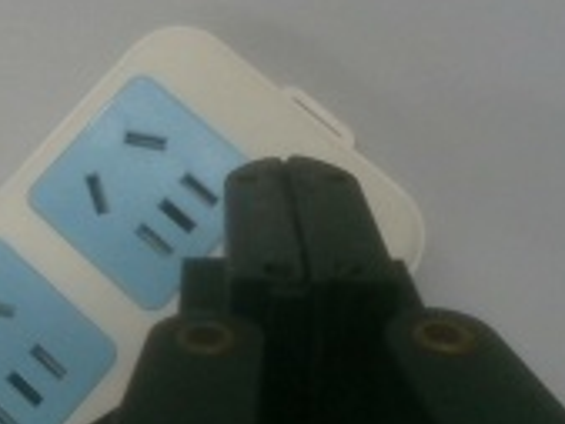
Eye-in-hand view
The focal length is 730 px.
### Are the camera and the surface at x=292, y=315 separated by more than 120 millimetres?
No

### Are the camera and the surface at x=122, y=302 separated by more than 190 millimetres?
No

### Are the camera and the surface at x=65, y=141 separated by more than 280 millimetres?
No

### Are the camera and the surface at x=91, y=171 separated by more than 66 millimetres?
Yes

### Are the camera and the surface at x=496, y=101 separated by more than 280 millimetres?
No

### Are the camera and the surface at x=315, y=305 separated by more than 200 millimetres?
No

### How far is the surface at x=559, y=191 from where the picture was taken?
173 millimetres

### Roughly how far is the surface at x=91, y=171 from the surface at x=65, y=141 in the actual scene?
8 millimetres

